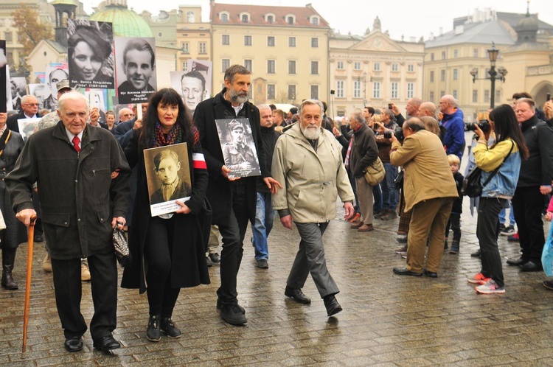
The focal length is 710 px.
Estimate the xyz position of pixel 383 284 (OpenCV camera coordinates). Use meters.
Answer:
(1.21, 1.14, 7.99)

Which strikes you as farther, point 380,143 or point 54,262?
point 380,143

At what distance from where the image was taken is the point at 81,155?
5.43 metres

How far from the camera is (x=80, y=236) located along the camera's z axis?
5.40 m

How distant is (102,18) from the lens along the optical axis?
6316 centimetres

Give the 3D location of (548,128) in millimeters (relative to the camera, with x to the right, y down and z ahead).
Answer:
(3278, -661, 8500)

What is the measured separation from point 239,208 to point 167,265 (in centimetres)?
111

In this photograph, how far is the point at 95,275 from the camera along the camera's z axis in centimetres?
562

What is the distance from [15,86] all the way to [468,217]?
41.1 ft

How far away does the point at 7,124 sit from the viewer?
465 inches

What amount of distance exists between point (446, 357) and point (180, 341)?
2143mm

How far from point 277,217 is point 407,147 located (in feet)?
19.5

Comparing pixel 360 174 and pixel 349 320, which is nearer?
pixel 349 320

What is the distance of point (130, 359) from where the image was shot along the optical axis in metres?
5.39

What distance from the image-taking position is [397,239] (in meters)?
10.9

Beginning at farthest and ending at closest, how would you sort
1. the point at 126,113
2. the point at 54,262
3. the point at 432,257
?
the point at 126,113 → the point at 432,257 → the point at 54,262

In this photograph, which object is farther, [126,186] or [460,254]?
[460,254]

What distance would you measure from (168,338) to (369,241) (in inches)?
219

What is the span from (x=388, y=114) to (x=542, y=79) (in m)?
62.2

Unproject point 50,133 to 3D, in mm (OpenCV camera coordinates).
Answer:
(-1749, -385, 5469)

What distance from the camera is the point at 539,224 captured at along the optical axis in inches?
346

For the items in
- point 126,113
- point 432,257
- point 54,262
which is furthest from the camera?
point 126,113

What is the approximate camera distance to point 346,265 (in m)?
9.02
